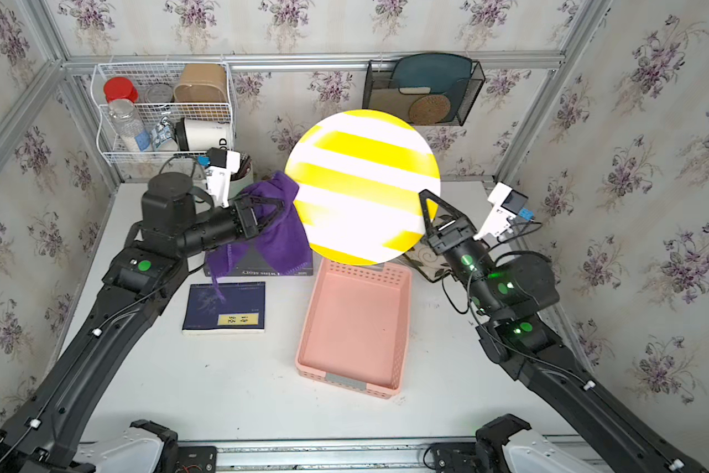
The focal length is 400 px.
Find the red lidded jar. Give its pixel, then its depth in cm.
(115, 88), 93.7 cm
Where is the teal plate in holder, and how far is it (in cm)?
(442, 73), 96.6 cm
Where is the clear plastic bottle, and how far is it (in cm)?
(125, 127), 93.3 cm
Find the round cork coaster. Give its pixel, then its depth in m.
(427, 109), 0.988 m
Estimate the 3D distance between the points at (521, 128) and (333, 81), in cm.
55.1
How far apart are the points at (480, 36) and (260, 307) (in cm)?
82.2
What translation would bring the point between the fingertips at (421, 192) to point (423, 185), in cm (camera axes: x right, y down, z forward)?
0.1, -1.0, -0.6
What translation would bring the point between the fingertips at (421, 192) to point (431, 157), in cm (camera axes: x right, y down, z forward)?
1.2, -5.4, -0.9
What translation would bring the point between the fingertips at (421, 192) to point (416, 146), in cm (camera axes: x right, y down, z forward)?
-0.8, -7.2, -0.1
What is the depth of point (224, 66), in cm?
94.1
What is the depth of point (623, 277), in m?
0.848
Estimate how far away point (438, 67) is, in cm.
92.3
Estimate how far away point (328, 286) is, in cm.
100.1
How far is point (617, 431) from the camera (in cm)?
44.6
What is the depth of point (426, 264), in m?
1.016
